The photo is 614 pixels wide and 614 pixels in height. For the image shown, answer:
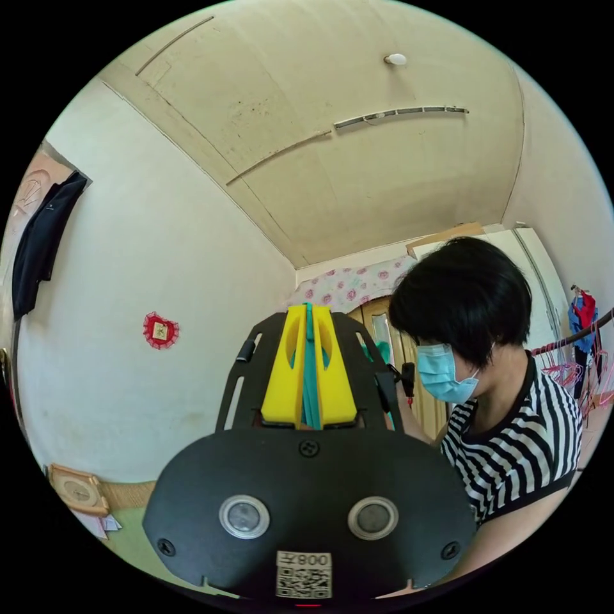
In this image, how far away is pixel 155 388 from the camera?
1.03 meters
